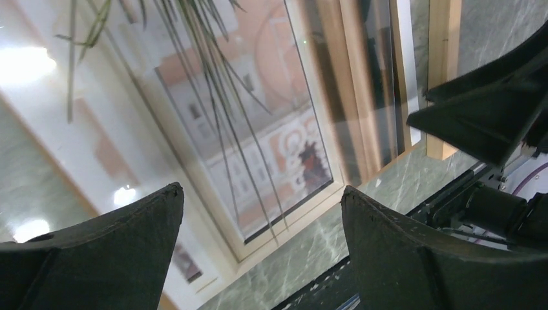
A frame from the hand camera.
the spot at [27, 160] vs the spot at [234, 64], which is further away The spot at [234, 64]
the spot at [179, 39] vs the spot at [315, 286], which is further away The spot at [315, 286]
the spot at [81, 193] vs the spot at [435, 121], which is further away The spot at [435, 121]
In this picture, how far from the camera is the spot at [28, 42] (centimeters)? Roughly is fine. Roughly 13 cm
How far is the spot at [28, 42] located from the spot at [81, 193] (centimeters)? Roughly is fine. Roughly 8 cm
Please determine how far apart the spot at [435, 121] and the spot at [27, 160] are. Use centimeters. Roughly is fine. Roughly 28 cm
